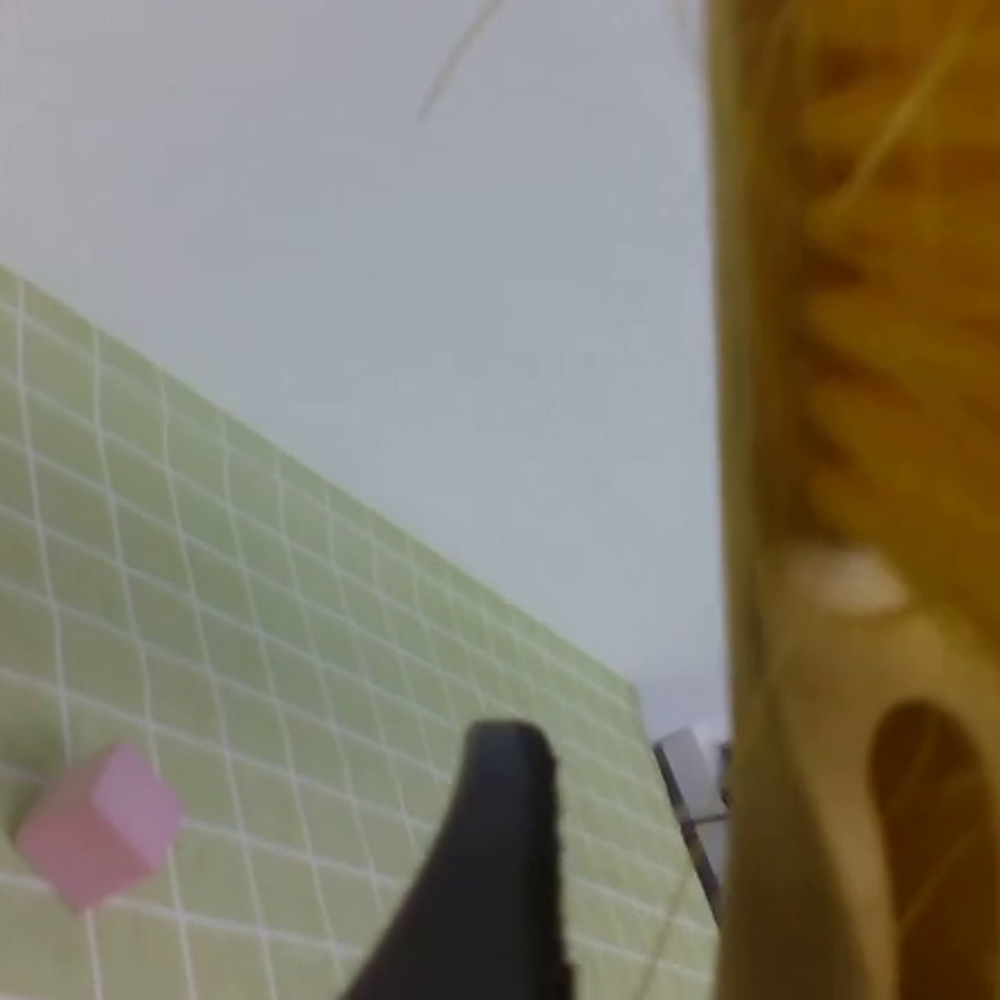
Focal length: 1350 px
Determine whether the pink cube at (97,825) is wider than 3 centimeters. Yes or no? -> Yes.
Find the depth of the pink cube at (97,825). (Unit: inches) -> Approx. 17.3 inches.
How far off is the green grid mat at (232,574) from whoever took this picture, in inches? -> Approx. 26.1 inches.
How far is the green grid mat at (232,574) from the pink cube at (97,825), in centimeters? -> Approx. 23.3 centimeters.
